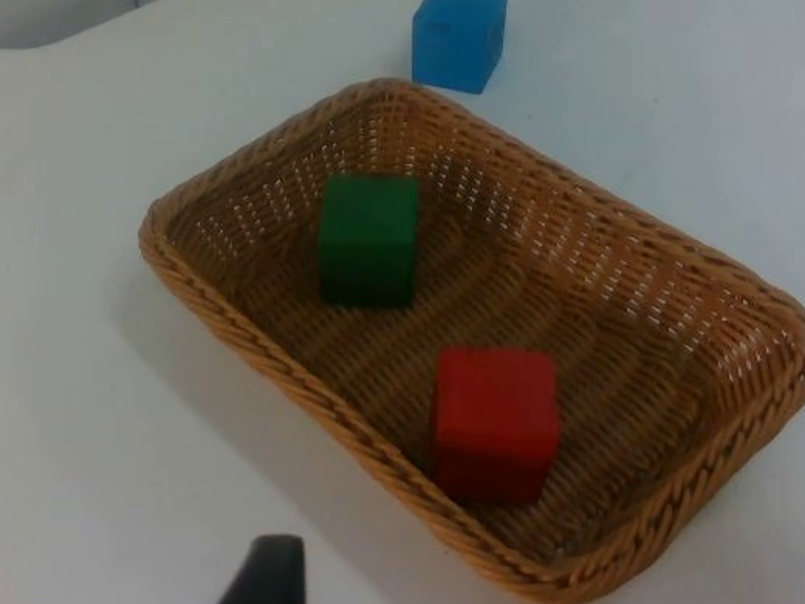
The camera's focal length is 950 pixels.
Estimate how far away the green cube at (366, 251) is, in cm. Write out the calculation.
True size ≈ 6.8 cm
Endpoints: (364, 305), (369, 177)
Apparent size = √((369 - 364)² + (305 - 177)²) = 128 px
Depth = focal length × true size / apparent size = 950 × 6.8 / 128 = 50.5 cm
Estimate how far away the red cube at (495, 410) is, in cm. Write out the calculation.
True size ≈ 6.7 cm
Endpoints: (493, 500), (498, 349)
Apparent size = √((498 - 493)² + (500 - 349)²) = 151 px
Depth = focal length × true size / apparent size = 950 × 6.7 / 151 = 42.2 cm
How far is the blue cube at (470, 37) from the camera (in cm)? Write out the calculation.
True size ≈ 6.2 cm
Endpoints: (413, 28), (502, 43)
Apparent size = √((502 - 413)² + (43 - 28)²) = 90 px
Depth = focal length × true size / apparent size = 950 × 6.2 / 90 = 65.4 cm
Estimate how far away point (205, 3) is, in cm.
73.9
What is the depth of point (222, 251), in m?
0.517
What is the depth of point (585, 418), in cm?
45.9
